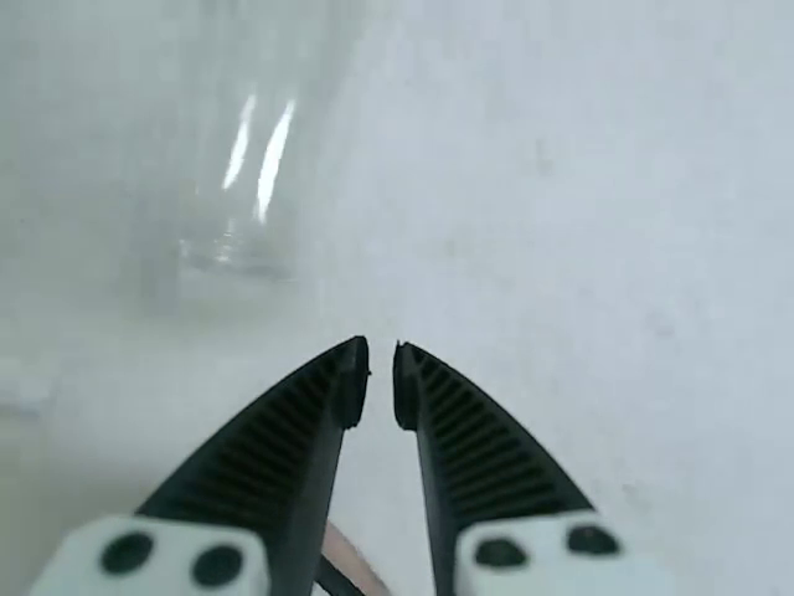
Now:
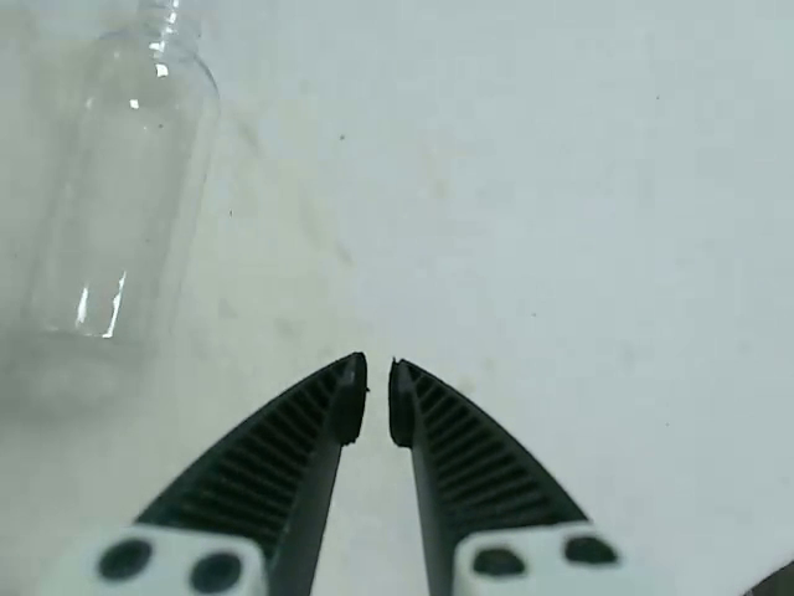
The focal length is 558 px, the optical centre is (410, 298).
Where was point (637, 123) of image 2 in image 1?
out of view
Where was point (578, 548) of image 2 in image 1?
on the gripper
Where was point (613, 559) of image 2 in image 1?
on the gripper
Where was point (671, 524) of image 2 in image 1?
out of view
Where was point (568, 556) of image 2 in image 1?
on the gripper
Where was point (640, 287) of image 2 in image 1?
out of view
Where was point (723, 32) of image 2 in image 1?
out of view
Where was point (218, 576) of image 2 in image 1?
on the gripper
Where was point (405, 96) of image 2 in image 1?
out of view
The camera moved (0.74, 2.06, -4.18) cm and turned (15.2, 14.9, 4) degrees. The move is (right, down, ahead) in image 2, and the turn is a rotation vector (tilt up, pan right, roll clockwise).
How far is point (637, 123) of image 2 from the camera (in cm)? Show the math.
Match in image 1: out of view, so can't triangulate
Estimated depth ≈ 26.3 cm
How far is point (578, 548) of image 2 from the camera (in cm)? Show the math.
Match in image 1: it moves with the camera, so can't triangulate
Estimated depth ≈ 7.7 cm
